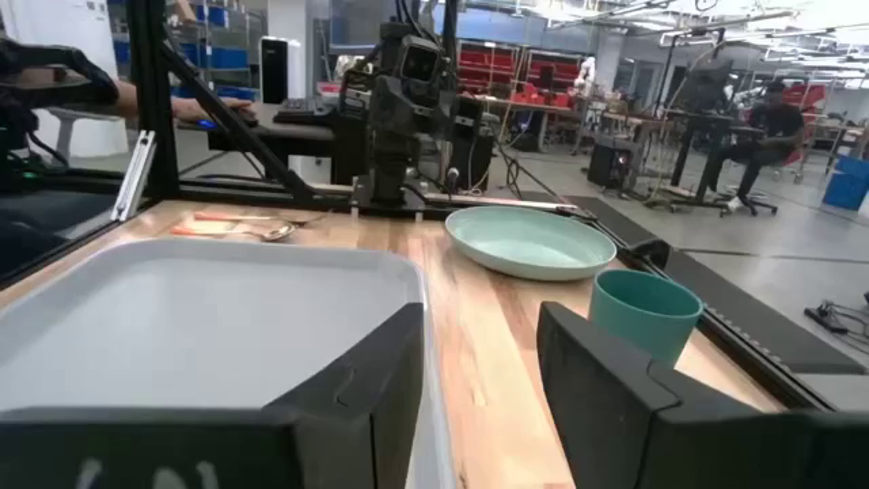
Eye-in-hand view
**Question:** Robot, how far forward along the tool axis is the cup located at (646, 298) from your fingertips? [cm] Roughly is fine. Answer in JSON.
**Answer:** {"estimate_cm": 24}

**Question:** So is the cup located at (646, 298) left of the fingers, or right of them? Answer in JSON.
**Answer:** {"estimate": "right"}

